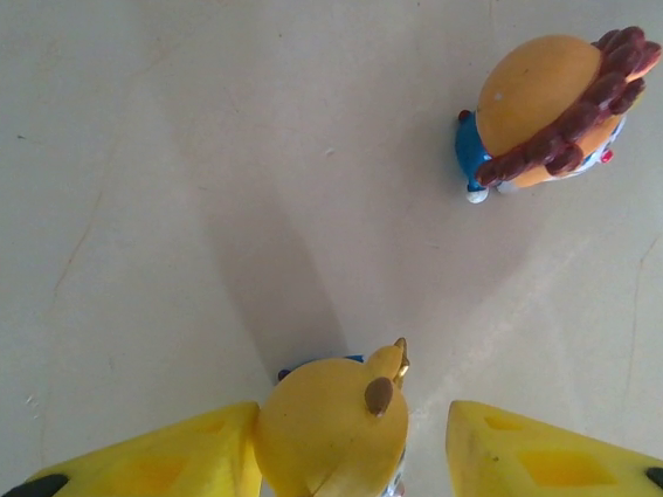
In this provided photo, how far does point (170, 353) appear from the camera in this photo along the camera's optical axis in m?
0.108

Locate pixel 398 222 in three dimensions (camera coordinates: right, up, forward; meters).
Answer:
(0.017, 0.006, 0.116)

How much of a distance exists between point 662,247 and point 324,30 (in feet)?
0.370

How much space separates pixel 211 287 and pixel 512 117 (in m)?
0.075

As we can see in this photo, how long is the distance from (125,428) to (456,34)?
126mm

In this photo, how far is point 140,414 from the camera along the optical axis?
0.107 meters

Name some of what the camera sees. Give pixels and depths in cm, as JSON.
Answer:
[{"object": "yellow-headed figurine", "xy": [330, 443], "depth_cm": 7.4}, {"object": "brown-haired orange figurine", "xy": [552, 108], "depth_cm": 8.0}]

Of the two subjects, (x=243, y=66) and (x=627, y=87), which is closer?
(x=627, y=87)

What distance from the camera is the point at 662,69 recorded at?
12.8cm

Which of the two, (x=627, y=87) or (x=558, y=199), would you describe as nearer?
(x=627, y=87)

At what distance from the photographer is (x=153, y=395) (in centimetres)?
10.7

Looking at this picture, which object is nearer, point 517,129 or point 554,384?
point 517,129

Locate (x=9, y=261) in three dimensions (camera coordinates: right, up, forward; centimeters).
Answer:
(-7.0, -0.3, 10.2)

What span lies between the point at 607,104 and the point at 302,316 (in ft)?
0.252

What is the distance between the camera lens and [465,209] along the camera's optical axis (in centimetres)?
11.9

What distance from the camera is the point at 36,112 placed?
0.103 meters

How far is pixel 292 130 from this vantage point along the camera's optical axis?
0.366 feet

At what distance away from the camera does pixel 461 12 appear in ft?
0.388
